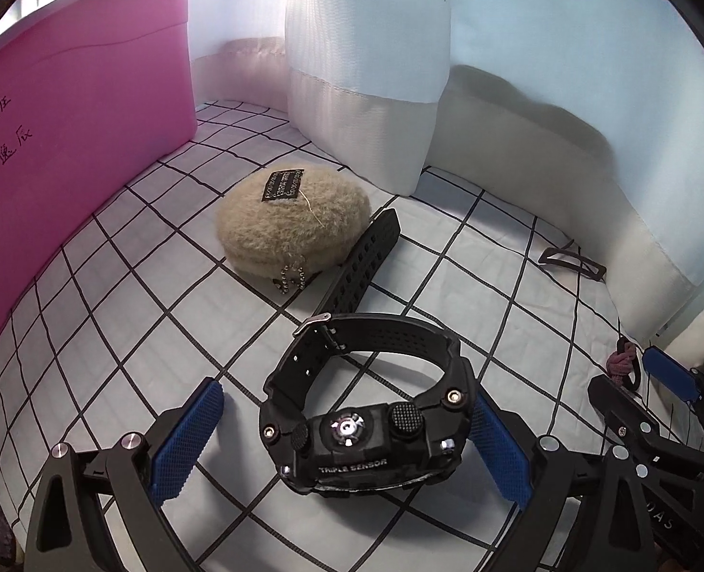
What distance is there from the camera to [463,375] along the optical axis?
0.246 feet

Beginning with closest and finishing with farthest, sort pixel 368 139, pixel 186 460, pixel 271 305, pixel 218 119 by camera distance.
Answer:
pixel 186 460
pixel 271 305
pixel 368 139
pixel 218 119

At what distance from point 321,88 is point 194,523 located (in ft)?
0.810

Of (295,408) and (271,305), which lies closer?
(295,408)

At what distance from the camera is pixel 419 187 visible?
19.7cm

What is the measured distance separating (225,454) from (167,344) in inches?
2.36

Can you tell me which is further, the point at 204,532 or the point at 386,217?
the point at 386,217

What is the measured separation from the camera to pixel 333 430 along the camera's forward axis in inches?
2.38

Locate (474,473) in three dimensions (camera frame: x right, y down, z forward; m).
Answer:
(0.052, 0.078, 0.096)

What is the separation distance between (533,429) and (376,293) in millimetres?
105

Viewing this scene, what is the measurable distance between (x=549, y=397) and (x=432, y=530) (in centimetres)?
8.5

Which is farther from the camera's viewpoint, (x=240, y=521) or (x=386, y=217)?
(x=386, y=217)

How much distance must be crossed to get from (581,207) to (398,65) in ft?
0.538

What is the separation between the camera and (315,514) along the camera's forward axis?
85mm

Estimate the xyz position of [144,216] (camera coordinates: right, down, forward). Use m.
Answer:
(-0.147, -0.051, 0.167)

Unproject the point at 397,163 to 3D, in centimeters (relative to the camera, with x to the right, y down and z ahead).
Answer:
(2.9, -7.8, 17.3)

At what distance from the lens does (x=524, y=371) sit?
123 mm

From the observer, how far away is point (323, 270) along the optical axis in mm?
149

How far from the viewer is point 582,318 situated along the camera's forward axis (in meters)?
0.144

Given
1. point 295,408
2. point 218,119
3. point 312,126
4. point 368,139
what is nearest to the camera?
point 295,408

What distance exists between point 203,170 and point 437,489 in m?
0.251

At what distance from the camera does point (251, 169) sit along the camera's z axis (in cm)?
19.7

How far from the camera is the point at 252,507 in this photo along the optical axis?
0.084 metres
